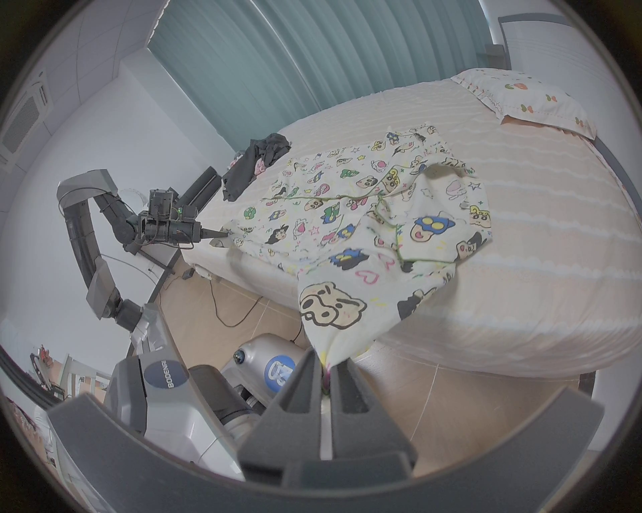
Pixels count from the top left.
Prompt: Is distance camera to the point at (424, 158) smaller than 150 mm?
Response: No.

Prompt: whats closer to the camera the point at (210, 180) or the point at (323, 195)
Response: point at (323, 195)

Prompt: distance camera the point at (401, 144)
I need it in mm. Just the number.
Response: 356

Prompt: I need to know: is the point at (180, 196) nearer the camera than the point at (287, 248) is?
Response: No.

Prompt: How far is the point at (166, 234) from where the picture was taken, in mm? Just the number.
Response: 326

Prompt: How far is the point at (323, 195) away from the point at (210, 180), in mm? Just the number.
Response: 2607

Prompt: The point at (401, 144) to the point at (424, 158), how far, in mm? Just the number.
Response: 119

